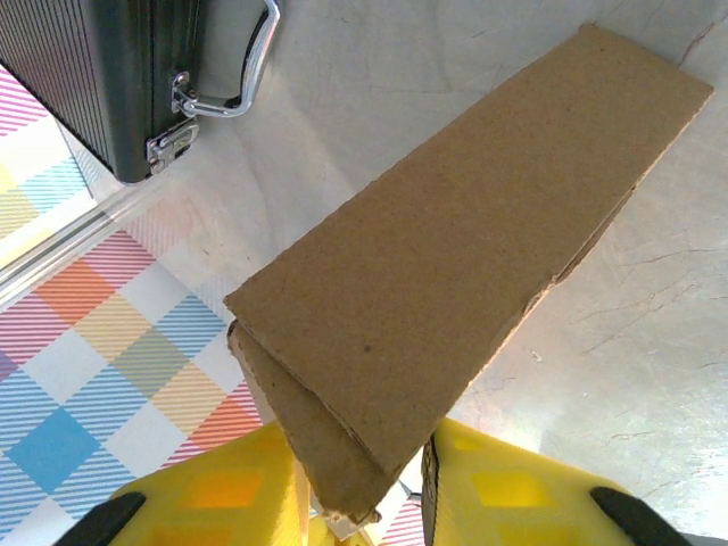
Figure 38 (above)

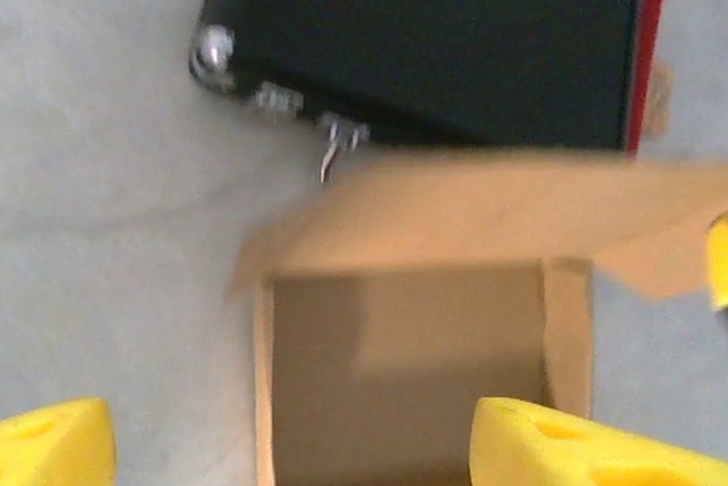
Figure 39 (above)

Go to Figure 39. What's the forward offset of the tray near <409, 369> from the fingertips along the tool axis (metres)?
about 0.248 meters
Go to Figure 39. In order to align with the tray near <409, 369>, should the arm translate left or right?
right
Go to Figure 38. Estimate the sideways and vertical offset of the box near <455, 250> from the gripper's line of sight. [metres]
0.019 meters to the right, then 0.036 meters up
